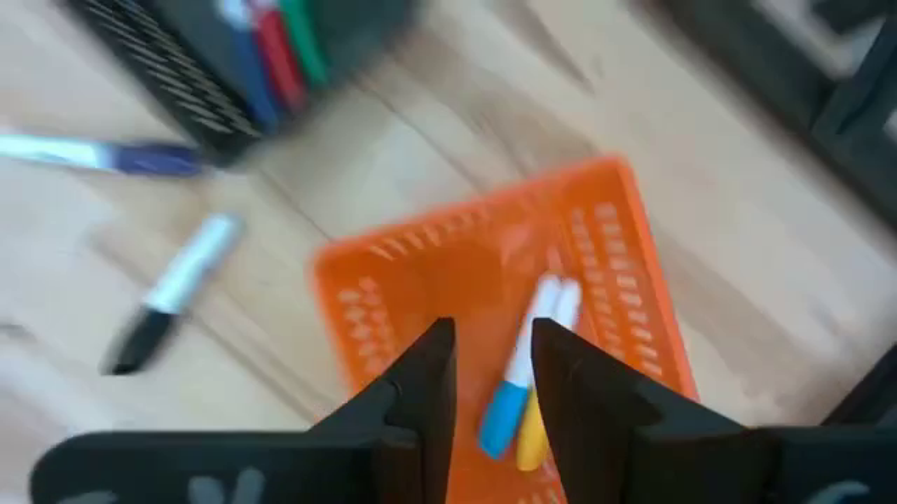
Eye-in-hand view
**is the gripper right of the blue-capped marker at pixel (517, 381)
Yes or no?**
No.

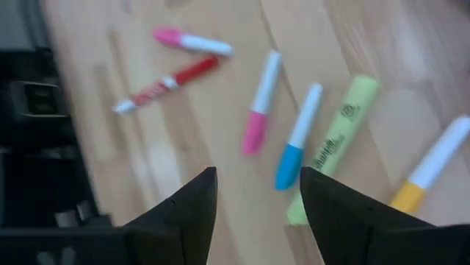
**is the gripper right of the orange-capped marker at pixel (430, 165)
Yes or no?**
No.

